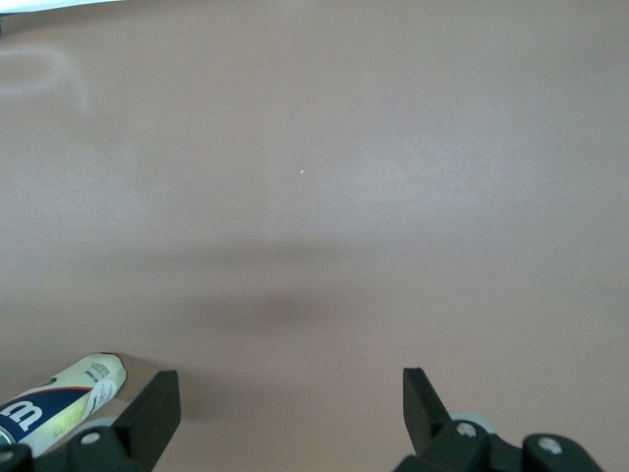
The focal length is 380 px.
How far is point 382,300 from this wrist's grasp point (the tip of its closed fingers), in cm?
40.6

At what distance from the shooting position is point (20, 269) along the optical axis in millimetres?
597

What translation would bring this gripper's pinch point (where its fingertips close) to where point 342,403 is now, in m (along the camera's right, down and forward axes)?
(0.049, 0.189, 0.404)

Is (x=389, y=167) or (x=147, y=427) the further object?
(x=389, y=167)

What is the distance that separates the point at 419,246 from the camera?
54.5 cm

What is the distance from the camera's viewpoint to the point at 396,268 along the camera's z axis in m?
0.550

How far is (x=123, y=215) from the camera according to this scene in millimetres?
579

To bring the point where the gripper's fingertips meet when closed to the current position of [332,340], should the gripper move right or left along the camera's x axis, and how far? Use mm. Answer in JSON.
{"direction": "right", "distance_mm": 34}

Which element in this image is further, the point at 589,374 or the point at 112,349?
the point at 112,349

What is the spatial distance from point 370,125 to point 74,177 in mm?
457

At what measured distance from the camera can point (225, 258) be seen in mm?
569

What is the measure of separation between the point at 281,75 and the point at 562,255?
473 mm

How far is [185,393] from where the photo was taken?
58.7 cm

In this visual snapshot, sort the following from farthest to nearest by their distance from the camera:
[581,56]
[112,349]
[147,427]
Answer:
[112,349], [581,56], [147,427]

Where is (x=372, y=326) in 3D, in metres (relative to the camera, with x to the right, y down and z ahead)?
(0.082, 0.131, 0.557)

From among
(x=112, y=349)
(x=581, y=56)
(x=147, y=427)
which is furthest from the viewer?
(x=112, y=349)

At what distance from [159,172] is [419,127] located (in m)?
0.387

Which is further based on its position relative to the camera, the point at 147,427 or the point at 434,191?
the point at 434,191

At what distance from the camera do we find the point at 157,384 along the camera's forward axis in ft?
0.428

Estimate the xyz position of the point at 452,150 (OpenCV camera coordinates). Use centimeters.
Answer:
(19.1, -12.2, 53.4)

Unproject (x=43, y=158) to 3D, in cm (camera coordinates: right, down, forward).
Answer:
(-42.4, -12.2, 58.5)

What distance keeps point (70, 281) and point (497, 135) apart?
2.222 feet

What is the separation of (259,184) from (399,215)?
0.208 meters

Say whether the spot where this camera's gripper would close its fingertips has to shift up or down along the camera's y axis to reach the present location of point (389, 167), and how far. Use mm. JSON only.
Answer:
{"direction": "up", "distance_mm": 159}

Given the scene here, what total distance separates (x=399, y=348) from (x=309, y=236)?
8.30 inches

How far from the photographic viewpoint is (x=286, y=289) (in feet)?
1.853

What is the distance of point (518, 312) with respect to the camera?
53.8 cm
